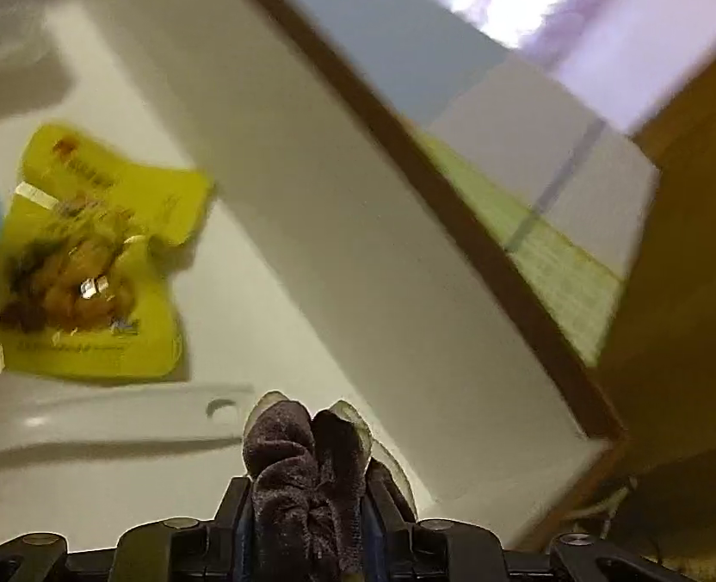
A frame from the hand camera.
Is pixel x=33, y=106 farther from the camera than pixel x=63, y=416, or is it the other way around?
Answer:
pixel x=33, y=106
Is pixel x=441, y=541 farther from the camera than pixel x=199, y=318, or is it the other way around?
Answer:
pixel x=199, y=318
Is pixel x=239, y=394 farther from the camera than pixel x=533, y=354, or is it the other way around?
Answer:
pixel x=239, y=394
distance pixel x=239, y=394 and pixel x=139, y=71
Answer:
6.3 in
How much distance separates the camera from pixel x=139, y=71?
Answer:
10.9 in
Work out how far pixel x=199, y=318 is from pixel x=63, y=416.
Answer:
2.7 in
